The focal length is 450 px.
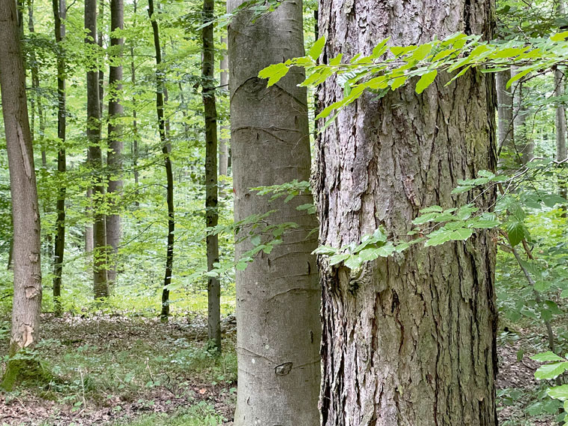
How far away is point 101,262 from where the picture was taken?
10690 mm

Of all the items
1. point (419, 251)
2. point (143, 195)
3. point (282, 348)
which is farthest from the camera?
point (143, 195)

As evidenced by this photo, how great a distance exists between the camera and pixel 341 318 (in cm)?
156

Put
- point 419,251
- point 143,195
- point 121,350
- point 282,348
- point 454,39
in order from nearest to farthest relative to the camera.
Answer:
point 454,39
point 419,251
point 282,348
point 121,350
point 143,195

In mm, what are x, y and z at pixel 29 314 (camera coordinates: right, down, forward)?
(-3307, 1319, 5824)

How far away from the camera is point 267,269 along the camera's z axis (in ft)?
10.1

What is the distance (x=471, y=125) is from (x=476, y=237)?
1.26ft

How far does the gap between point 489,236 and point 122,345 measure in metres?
7.32

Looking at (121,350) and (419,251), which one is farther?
(121,350)

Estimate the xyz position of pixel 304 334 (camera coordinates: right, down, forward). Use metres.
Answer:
(0.14, 0.85, 3.12)

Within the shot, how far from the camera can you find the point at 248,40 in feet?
10.3

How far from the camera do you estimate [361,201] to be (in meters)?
1.51

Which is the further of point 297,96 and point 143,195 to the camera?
point 143,195

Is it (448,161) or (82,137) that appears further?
(82,137)

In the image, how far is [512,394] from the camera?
2.77 m

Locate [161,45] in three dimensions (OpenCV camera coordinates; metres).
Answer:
(-2.92, -3.98, 10.55)

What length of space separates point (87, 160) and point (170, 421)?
7023 millimetres

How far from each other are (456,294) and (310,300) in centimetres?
177

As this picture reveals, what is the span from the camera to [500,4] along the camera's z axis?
3737 mm

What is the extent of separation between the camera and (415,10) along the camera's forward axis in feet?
4.86

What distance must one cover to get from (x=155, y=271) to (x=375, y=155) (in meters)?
14.9

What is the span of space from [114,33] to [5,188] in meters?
3.58

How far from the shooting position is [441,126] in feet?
4.87
